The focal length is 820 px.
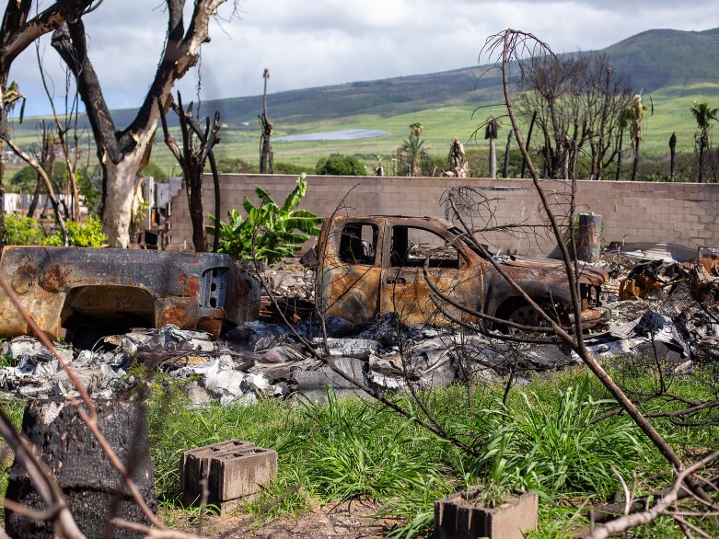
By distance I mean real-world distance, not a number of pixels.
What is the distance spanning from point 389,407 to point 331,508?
116 cm

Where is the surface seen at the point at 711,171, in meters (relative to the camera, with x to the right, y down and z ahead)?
(23.41, -6.53, 54.20)

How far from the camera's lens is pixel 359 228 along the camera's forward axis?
9.75m

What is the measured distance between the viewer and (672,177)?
38.7 metres

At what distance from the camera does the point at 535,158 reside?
5658 centimetres

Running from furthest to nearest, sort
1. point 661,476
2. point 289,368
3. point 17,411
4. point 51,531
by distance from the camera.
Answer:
point 289,368 > point 17,411 > point 661,476 > point 51,531

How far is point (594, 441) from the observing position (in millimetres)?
4933

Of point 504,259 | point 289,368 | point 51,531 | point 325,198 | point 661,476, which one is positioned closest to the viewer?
point 51,531

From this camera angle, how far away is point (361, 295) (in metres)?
9.10

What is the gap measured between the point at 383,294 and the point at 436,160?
68.3 meters

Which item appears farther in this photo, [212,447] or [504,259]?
[504,259]

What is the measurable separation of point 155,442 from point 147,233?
14989 millimetres

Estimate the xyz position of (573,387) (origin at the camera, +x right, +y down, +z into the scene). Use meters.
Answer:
(1.49, 0.83, 5.71)

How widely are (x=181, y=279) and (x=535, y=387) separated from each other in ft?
12.6

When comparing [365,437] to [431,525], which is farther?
[365,437]

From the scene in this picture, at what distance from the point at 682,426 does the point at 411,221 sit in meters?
4.76

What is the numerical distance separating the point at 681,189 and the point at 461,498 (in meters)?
18.4

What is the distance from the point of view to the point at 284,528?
4.47 metres

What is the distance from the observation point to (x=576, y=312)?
400 centimetres

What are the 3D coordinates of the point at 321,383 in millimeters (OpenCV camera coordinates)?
(-339, 1023, 7364)

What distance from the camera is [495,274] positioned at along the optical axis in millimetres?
9014

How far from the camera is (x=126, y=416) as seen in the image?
4.17 metres

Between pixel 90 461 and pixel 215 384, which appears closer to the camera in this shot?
pixel 90 461
